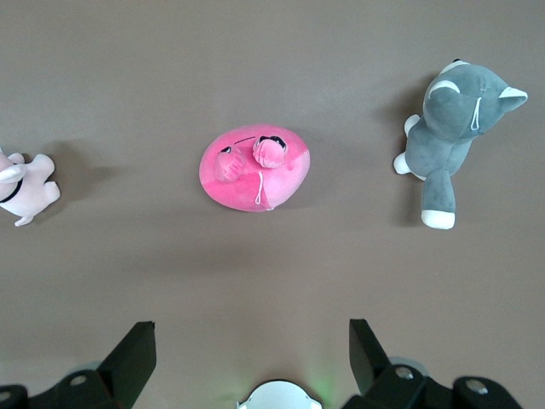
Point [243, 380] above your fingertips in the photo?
No.
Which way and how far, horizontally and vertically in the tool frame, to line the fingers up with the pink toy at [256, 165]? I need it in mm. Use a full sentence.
The in-plane displacement from the gripper axis to the pink toy at [256, 165] amounts to 12 millimetres to the left and 81 millimetres up.
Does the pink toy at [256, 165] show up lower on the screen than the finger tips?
No.
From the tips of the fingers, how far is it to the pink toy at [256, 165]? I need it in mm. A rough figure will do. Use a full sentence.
The straight-line distance between the gripper tips and the pink toy at [256, 165] is 342 millimetres.
